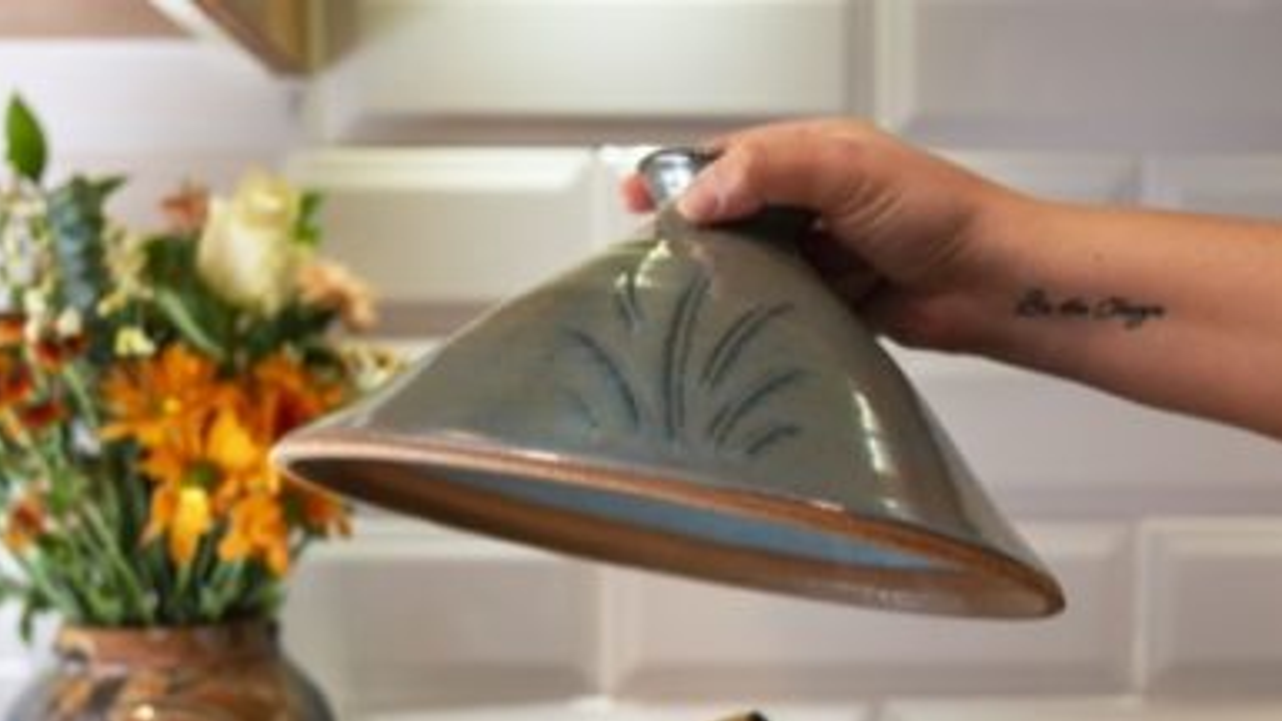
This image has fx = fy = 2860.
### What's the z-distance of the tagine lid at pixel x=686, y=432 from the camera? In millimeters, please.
about 891 millimeters

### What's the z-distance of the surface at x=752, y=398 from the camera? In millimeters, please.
about 907 millimeters

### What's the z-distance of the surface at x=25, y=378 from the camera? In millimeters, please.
about 1270 millimeters

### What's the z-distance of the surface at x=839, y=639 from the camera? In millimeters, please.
about 1493 millimeters

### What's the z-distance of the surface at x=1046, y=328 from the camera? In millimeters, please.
about 1186 millimeters

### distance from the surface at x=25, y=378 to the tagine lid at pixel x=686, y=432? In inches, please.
about 19.1 inches

